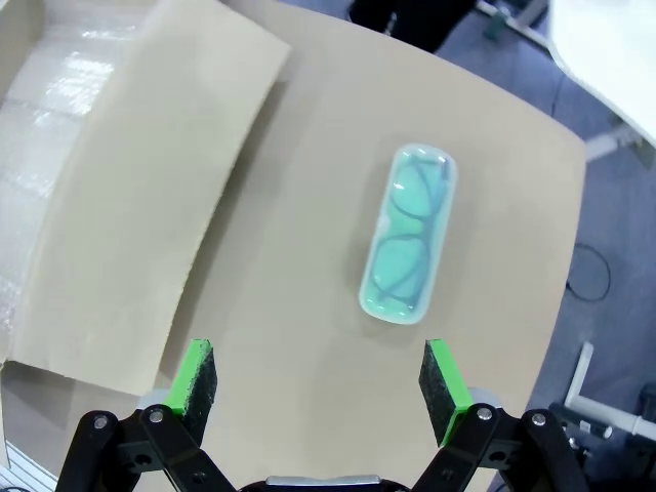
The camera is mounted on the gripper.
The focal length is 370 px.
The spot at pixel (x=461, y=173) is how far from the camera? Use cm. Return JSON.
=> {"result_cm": 34.7}
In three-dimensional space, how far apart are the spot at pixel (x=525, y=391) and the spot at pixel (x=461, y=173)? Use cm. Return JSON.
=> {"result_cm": 23.6}
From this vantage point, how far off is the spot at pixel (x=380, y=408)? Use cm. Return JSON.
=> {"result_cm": 32.1}
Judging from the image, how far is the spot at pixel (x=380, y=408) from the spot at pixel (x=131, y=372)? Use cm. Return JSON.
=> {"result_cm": 22.2}
